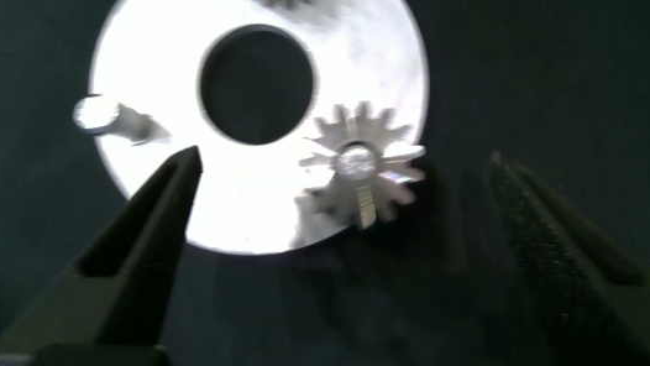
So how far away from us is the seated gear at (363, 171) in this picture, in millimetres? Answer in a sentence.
Seen from the camera, the seated gear at (363, 171) lies at a depth of 125 millimetres.
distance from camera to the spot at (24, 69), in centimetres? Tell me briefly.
The spot at (24, 69) sits 17.0 centimetres from the camera.
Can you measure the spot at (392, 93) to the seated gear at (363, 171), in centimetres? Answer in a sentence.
In the real scene, the spot at (392, 93) and the seated gear at (363, 171) are separated by 4.8 centimetres, point to point.
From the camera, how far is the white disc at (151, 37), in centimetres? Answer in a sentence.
In this image, the depth of the white disc at (151, 37) is roughly 16.0 centimetres.
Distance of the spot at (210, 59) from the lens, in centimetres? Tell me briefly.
The spot at (210, 59) is at a depth of 16.6 centimetres.
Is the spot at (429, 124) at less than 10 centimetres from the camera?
nope
